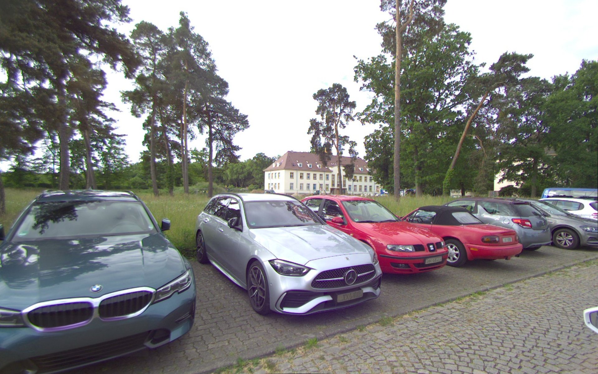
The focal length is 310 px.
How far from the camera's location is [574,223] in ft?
30.1

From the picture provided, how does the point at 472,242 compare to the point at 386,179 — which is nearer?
the point at 472,242

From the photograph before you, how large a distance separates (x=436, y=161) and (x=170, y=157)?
43.7 m

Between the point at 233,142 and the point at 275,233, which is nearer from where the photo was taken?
the point at 275,233

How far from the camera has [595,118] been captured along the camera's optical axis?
5486 cm

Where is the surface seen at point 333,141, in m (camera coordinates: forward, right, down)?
(58.27, 6.03, -8.78)

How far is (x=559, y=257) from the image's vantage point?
776 centimetres

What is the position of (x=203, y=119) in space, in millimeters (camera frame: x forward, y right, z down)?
(43800, -14003, -9552)

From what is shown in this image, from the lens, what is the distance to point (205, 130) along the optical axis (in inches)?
1732

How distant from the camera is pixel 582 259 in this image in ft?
25.4

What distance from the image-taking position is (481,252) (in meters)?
6.27

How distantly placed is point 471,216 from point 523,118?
53.1 metres

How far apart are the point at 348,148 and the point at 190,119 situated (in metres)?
29.8

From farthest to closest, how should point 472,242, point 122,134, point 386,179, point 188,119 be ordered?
point 386,179 → point 122,134 → point 188,119 → point 472,242

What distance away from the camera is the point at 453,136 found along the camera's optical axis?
47672 millimetres

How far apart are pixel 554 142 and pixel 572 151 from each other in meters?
5.80

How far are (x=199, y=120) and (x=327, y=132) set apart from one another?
2646cm

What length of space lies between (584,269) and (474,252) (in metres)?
2.50

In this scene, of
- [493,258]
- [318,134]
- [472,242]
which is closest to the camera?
[472,242]

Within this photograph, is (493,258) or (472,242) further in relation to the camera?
(493,258)

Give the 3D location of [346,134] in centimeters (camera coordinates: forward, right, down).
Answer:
(5919, 877, -1013)

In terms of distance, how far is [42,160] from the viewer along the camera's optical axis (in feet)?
260

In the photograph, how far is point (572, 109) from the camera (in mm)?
51636
